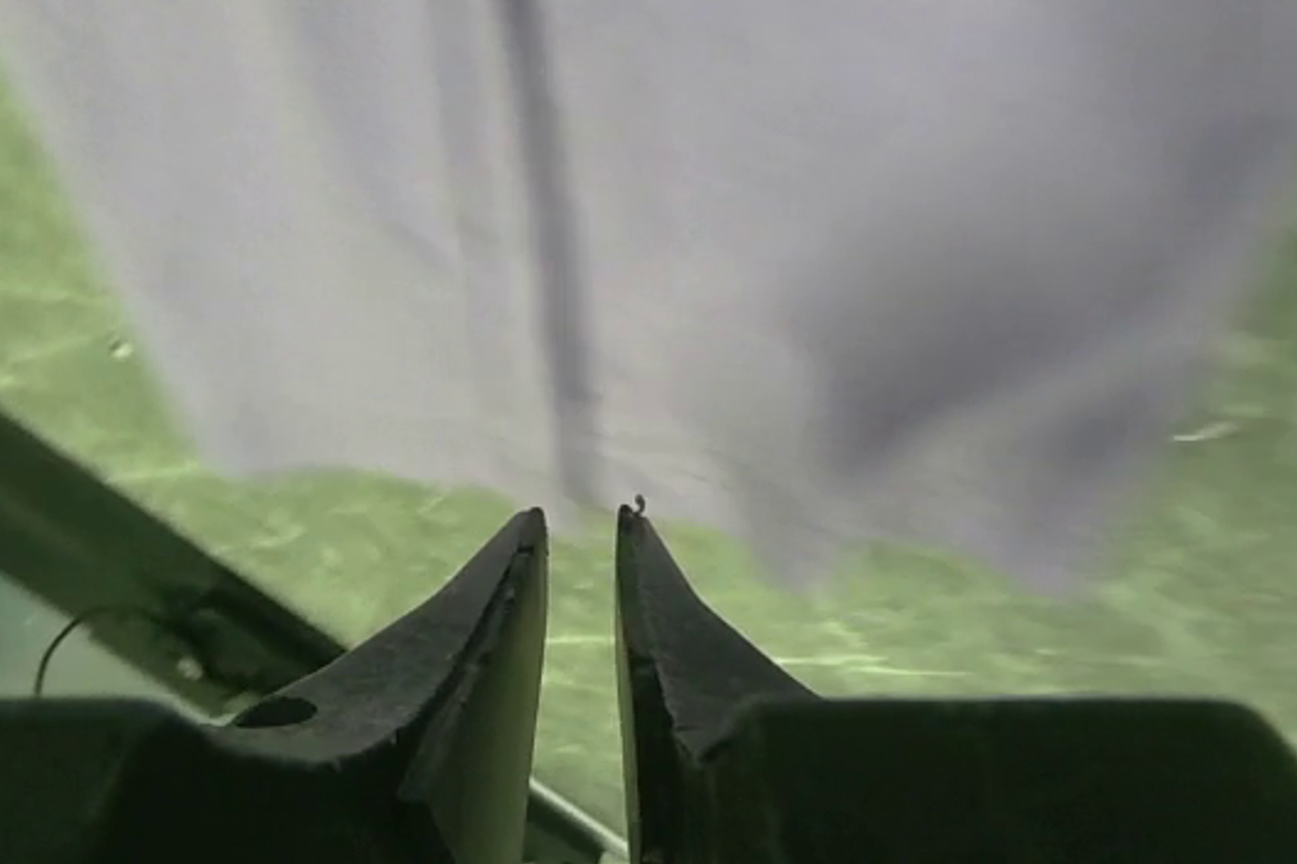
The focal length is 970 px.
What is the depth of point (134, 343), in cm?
26.2
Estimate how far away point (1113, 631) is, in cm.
22.6
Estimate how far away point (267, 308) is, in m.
0.235
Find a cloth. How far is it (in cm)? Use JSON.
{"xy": [803, 185], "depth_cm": 17.0}
